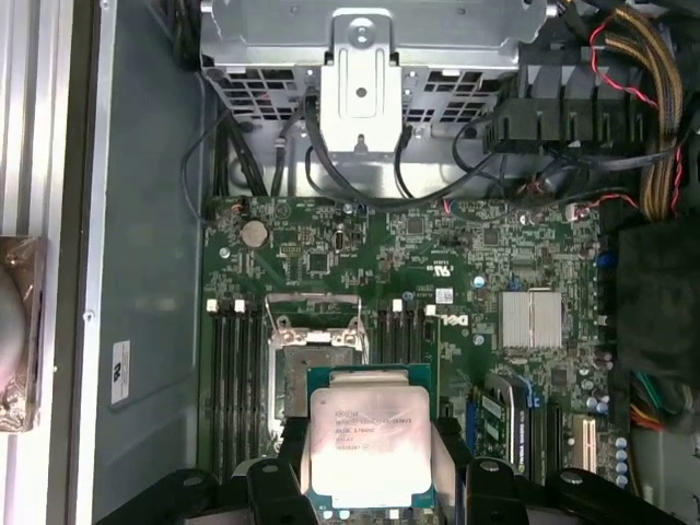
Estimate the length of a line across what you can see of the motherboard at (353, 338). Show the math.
Real size ≈ 30.2 cm
Endpoints: (201, 336), (599, 343)
Apparent size = √((599 - 201)² + (343 - 336)²) = 398 px
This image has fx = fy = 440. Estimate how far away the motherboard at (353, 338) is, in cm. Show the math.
Distance from the camera = focal length · real size / apparent size = 440 · 30.2 / 398 = 33.4 cm
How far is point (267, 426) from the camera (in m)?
0.32
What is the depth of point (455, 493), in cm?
11.6
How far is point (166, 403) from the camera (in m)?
0.28
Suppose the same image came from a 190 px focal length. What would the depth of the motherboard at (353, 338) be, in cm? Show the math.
Distance from the camera = focal length · real size / apparent size = 190 · 30.2 / 398 = 14.4 cm
